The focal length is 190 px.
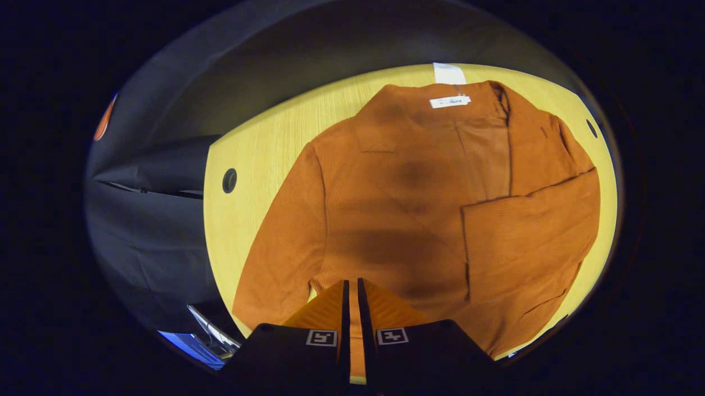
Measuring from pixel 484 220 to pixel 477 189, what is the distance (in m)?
0.04

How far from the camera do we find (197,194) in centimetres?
50.4

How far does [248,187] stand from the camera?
0.29m

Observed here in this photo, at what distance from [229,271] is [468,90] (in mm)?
578

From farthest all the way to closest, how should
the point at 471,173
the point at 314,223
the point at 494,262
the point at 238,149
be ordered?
the point at 238,149 → the point at 314,223 → the point at 471,173 → the point at 494,262

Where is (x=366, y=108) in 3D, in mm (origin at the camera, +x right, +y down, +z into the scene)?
(17, -129, 204)

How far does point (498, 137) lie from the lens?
16.2 cm

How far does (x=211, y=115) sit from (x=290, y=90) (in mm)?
156

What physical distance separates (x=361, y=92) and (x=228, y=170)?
0.32 metres

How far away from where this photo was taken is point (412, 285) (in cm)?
17.7

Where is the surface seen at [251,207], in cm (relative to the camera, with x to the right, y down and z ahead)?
(-17.8, 1.8, 28.1)

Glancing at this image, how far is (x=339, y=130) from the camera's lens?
224 mm

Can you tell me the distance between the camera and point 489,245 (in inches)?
5.76

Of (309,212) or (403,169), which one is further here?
(309,212)

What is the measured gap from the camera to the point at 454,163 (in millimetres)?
180

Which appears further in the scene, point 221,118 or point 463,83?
point 221,118

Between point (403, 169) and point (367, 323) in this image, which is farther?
point (403, 169)

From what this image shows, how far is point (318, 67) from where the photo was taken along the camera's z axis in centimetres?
19.5

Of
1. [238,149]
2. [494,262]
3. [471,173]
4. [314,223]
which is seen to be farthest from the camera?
[238,149]

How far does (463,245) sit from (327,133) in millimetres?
230

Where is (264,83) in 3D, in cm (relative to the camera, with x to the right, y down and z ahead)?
(-13.3, -19.8, 19.7)

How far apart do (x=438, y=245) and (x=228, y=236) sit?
37.2 cm

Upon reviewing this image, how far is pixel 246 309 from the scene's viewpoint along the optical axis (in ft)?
0.87
